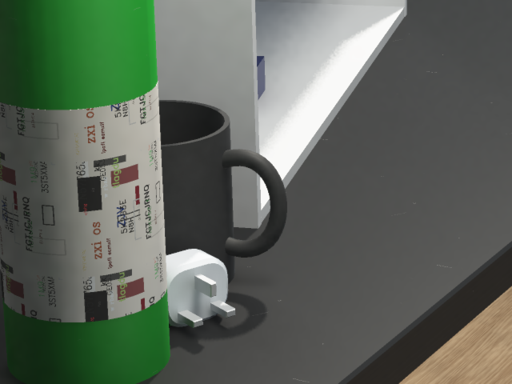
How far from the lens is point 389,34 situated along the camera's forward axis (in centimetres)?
172.7

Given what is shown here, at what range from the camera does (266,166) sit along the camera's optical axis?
121.6cm

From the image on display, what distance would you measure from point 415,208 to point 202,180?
0.199m

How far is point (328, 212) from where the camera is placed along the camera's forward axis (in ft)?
4.459

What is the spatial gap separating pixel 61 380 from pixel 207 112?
0.716 ft

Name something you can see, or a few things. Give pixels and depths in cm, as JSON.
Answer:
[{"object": "charger", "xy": [196, 288], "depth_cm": 118.8}]

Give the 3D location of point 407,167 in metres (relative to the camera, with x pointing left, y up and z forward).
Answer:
(-0.102, 0.016, 1.435)

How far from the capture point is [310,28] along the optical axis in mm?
1733

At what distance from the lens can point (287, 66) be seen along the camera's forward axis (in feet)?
5.360

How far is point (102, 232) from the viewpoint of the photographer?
1.090m

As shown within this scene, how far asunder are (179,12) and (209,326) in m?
0.212

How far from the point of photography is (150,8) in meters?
1.081

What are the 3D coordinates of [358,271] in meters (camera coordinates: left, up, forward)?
(-0.061, -0.047, 1.265)

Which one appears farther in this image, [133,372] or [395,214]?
[395,214]

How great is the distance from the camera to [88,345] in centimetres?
110.9

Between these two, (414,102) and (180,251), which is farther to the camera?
(414,102)

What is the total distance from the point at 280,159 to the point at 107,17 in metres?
0.392

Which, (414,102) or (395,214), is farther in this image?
(414,102)
